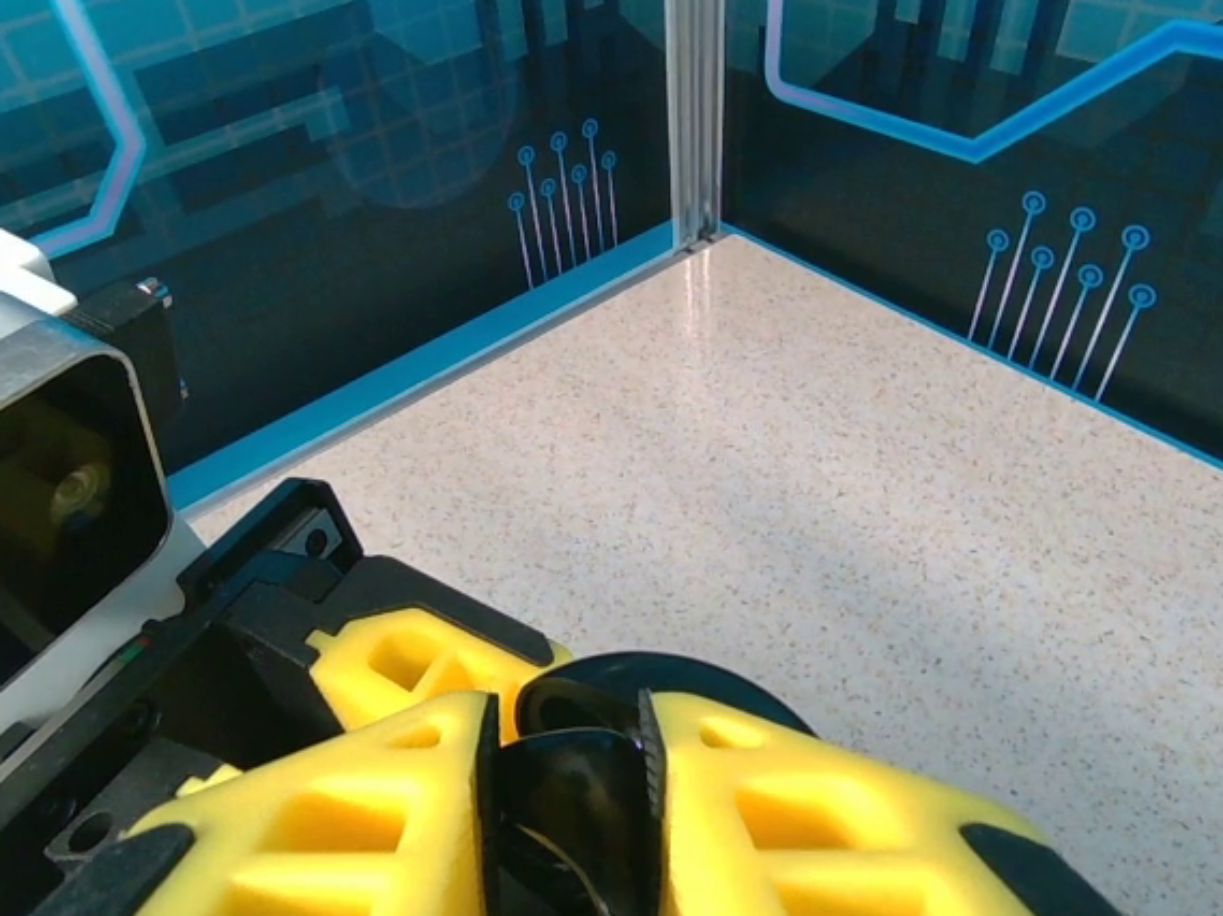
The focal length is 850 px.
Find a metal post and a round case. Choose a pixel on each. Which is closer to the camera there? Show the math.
Metal post: at (695, 74), depth ≈ 81.2 cm
Round case: at (673, 671), depth ≈ 11.3 cm
Depths: 11.3 < 81.2
Closer: round case
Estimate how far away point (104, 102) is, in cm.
54.7
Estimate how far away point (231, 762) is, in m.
0.15
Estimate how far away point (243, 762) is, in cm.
15.0
